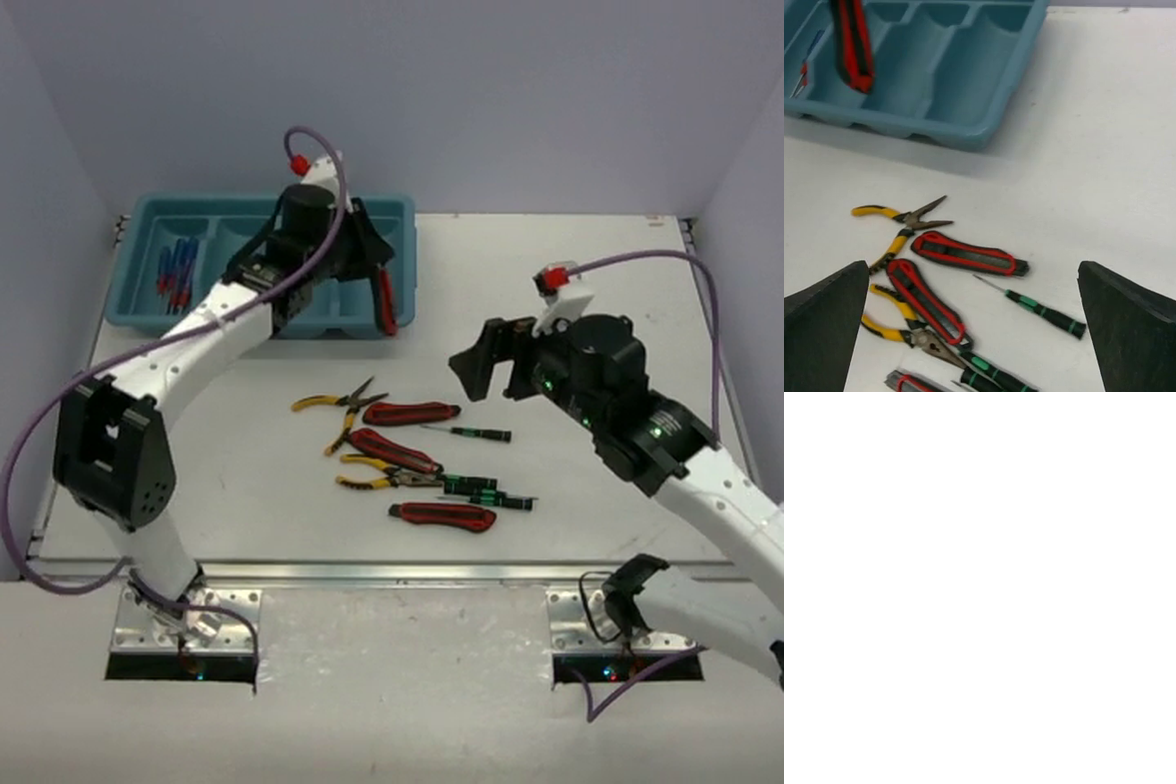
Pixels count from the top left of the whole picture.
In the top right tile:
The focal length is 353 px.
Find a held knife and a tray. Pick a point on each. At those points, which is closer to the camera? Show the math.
Held knife: at (852, 40), depth ≈ 34.4 cm
Tray: at (910, 125), depth ≈ 44.9 cm
Compare the depths: 34.4 < 44.9
Closer: held knife
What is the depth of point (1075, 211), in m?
0.436
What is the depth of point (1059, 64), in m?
0.536
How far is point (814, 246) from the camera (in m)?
0.524
